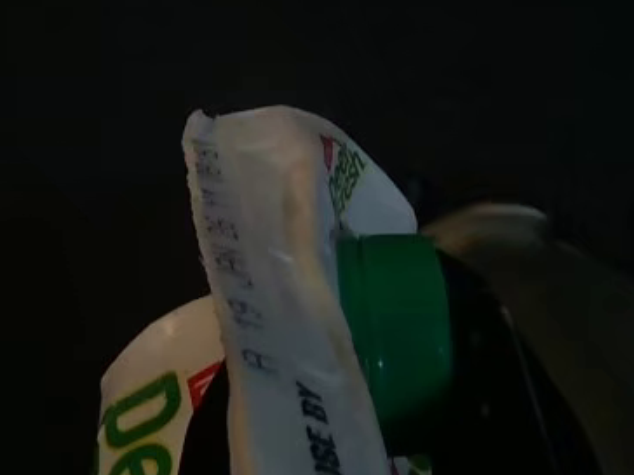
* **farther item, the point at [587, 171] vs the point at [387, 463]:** the point at [587, 171]
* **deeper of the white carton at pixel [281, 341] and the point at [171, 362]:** the point at [171, 362]
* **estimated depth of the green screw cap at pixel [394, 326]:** 78 mm
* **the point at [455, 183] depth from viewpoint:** 604 mm
